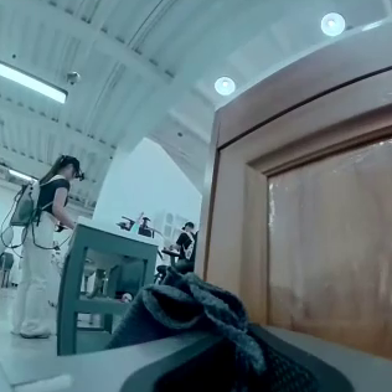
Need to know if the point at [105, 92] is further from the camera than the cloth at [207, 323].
yes
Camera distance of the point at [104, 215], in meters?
3.005 m.
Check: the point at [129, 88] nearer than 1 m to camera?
no
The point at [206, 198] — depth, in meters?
It's roughly 0.172 m from the lens.
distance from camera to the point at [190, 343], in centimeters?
Looks like 6.7 cm.
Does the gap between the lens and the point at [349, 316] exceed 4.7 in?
no
